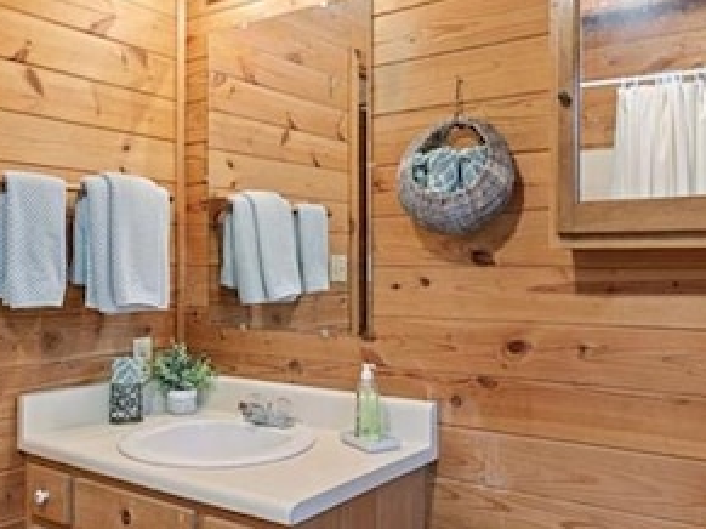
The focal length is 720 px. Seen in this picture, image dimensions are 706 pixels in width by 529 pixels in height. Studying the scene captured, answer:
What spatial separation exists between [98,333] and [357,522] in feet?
3.34

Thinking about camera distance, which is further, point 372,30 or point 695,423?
point 372,30

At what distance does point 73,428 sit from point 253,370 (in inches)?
20.6

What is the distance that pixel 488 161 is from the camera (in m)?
1.68

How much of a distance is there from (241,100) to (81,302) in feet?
2.52

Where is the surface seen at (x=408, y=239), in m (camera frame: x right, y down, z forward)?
(0.14, -0.07, 1.89)

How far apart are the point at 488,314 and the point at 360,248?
41 centimetres

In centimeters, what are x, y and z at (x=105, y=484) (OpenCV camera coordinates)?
(-58, 51, 170)

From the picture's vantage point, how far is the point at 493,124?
1.74 meters

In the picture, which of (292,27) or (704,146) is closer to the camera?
(704,146)

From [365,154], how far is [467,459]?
834 millimetres

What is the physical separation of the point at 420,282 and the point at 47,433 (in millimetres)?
1076

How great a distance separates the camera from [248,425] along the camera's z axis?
2.01 metres

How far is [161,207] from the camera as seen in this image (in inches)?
83.0

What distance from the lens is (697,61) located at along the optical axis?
146cm

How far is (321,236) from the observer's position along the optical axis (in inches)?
80.6

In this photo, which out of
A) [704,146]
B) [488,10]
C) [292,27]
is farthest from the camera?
[292,27]

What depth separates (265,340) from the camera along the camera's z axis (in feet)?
7.11

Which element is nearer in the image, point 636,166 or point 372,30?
point 636,166

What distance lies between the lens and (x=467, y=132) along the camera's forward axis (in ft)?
5.74

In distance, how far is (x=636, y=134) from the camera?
1.52 meters

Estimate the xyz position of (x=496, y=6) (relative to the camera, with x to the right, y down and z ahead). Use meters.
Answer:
(0.34, -0.62, 1.74)

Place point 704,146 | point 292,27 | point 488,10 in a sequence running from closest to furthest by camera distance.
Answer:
point 704,146 → point 488,10 → point 292,27
